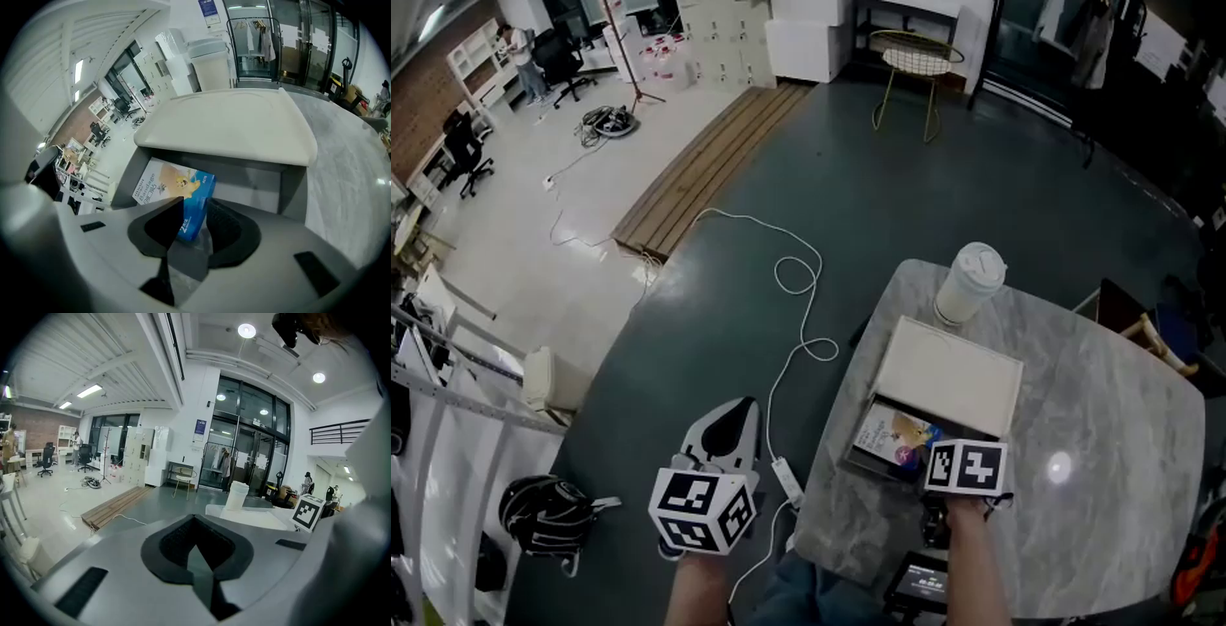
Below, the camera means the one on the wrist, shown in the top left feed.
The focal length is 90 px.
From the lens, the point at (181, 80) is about 1806 millimeters away.
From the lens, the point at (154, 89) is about 2250 millimeters away.
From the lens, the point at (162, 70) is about 1553 millimeters away.
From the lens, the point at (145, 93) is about 3210 millimeters away.
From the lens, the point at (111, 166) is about 2188 millimeters away.
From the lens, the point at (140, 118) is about 2808 millimeters away.
